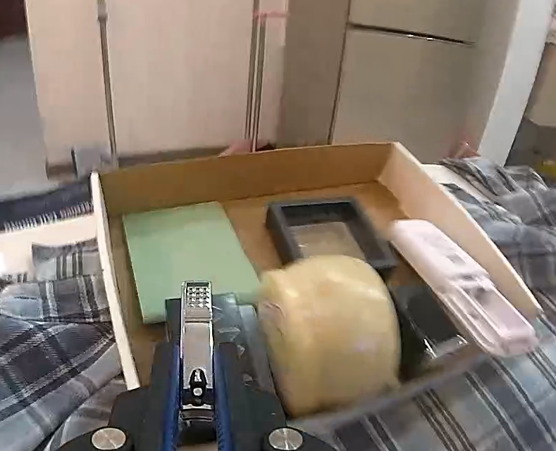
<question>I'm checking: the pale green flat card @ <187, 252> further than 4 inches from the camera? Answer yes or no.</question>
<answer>Yes</answer>
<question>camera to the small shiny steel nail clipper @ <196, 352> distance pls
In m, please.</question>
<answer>0.119 meters</answer>
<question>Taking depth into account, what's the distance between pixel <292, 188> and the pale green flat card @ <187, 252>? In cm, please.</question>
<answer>10.5 centimeters</answer>
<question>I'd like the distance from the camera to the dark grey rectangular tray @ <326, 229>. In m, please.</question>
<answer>0.297 meters</answer>
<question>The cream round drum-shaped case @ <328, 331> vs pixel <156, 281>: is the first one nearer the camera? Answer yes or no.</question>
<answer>Yes</answer>
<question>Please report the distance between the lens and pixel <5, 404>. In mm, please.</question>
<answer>163 millimeters</answer>
